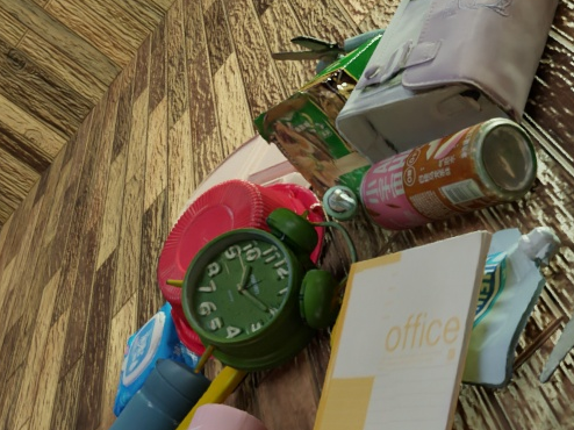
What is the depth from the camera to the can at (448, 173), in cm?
77.8
